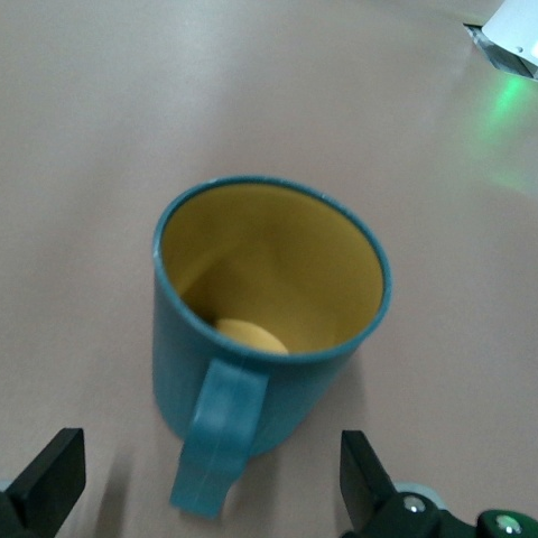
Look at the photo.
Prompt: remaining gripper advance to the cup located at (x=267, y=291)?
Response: It's 0.055 m.

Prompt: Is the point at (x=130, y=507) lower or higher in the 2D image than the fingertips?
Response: In the 2D image, the point at (x=130, y=507) appears lower than the fingertips.

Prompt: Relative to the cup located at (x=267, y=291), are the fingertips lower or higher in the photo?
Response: In the photo, the fingertips appear lower than the cup located at (x=267, y=291).

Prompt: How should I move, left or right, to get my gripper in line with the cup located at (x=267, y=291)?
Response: I'm going with right.

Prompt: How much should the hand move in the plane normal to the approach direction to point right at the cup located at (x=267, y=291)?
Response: It's 0.023 m right and 0.049 m up in the gripper's frame.

